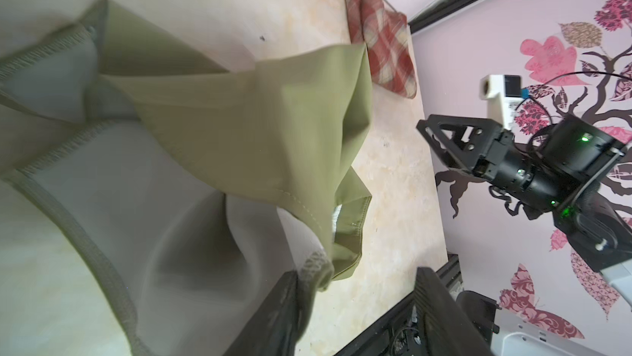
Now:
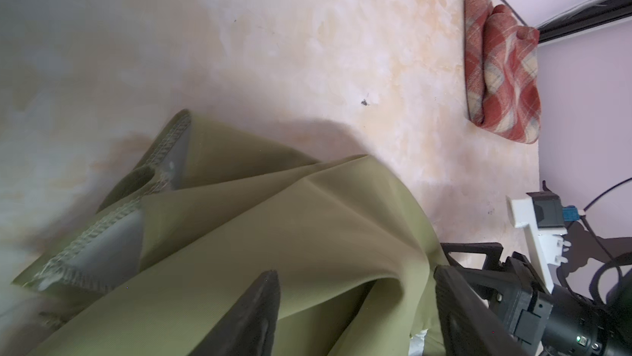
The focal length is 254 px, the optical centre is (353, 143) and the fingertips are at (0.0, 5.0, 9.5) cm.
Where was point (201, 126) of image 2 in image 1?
[117, 12]
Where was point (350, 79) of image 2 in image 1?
[247, 18]
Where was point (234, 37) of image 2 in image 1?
out of view
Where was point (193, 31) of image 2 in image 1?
out of view
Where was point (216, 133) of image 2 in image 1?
[130, 21]
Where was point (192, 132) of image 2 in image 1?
[109, 14]
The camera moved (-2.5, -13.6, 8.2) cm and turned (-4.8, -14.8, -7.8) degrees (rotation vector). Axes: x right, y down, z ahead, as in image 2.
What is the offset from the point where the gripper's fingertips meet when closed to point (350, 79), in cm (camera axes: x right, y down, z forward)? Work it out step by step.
Match in image 1: (247, 18)
Lens distortion: small, but non-square pixels can throw off triangulation
Depth ≈ 26.9 cm
Right of the camera ≈ -0.3 cm
Down from the camera ≈ -6.3 cm
Offset = (right, down, depth) − fingertips = (-0.3, -6.3, 26.9) − (0.0, 5.0, 9.5) = (-0.3, -11.3, 17.4) cm
Between the fingers? no
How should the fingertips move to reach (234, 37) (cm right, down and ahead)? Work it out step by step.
Match in image 1: out of view, so can't triangulate
Depth ≈ 19.8 cm
Right of the camera ≈ -9.3 cm
Down from the camera ≈ -7.7 cm
Offset = (right, down, depth) − fingertips = (-9.3, -7.7, 19.8) − (0.0, 5.0, 9.5) = (-9.3, -12.7, 10.3) cm
Between the fingers? no
